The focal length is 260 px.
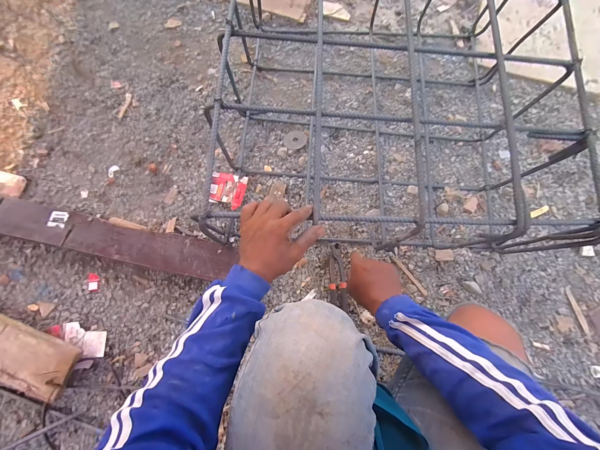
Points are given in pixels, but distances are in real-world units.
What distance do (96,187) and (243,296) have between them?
0.619 metres

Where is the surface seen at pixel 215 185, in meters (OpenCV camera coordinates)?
(-0.219, -0.103, 0.683)

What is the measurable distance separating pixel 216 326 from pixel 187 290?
356mm

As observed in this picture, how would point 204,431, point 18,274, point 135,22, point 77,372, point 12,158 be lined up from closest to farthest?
point 204,431 → point 77,372 → point 18,274 → point 12,158 → point 135,22

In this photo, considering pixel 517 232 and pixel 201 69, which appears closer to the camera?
pixel 517 232

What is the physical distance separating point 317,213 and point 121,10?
982mm

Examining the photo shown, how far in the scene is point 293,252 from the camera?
37.4 cm

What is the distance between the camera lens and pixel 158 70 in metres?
0.776

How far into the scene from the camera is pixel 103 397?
1.869ft

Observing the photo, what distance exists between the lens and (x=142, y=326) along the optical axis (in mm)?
609

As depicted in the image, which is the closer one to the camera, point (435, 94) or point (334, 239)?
point (334, 239)

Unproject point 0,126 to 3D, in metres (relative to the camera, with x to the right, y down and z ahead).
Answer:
(-0.834, -0.273, 0.729)

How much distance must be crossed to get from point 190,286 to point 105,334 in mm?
207

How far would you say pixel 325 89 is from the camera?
78.9cm

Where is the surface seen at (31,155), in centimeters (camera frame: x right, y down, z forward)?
(-72.4, -18.8, 70.7)

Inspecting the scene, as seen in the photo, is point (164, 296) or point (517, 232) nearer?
point (517, 232)

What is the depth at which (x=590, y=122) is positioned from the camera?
2.488 ft

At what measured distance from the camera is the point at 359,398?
9.57 inches

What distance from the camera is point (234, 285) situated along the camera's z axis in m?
0.344

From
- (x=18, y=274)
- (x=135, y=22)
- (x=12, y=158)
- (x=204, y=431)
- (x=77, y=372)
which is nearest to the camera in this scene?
(x=204, y=431)

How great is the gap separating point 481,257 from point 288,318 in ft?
2.065

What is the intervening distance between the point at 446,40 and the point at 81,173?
1.147 m

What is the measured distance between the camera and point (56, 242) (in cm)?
61.4
